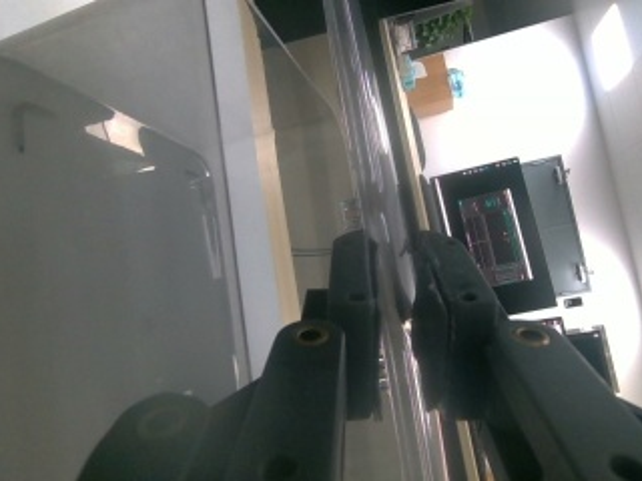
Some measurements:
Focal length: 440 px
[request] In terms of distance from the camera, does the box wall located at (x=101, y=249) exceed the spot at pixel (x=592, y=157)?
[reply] No.
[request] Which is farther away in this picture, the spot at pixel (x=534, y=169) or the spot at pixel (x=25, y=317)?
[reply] The spot at pixel (x=534, y=169).
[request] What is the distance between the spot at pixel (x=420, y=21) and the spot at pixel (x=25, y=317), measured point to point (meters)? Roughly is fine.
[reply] Approximately 2.1m.
